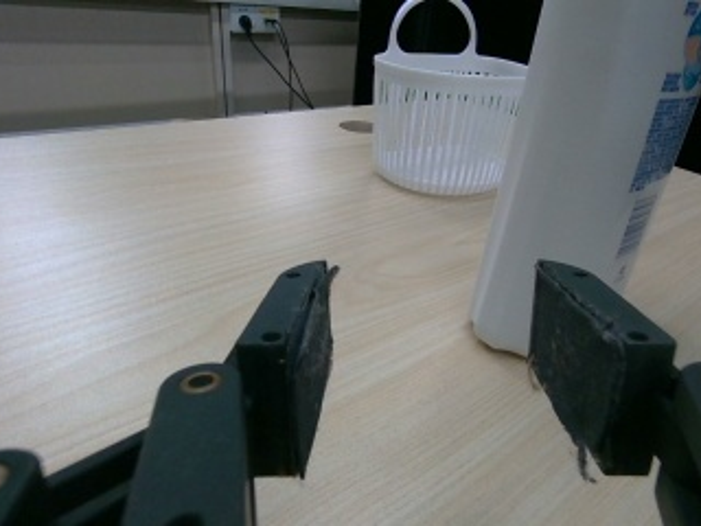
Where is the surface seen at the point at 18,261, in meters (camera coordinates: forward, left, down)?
(0.271, 0.177, -0.001)

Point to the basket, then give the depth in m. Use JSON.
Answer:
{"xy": [445, 126], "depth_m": 0.346}

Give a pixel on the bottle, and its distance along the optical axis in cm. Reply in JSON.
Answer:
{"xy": [607, 141], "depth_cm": 15.7}

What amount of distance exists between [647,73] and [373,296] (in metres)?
0.162

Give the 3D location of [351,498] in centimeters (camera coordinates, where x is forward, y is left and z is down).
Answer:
(15.9, -0.1, 7.9)

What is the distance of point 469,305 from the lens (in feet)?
0.840

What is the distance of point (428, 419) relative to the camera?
0.617ft

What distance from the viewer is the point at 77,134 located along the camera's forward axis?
453 mm

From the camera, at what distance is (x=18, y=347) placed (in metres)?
0.215

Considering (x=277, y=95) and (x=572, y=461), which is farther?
(x=277, y=95)

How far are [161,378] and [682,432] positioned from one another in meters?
0.189

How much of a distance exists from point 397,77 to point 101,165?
243mm

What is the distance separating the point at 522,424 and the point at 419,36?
4.675ft

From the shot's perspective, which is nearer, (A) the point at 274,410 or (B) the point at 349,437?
(A) the point at 274,410

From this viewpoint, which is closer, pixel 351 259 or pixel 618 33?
pixel 618 33

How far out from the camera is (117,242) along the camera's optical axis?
0.294 m

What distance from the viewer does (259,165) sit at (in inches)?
16.40

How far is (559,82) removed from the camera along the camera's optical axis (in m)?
0.157

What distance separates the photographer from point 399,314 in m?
0.247
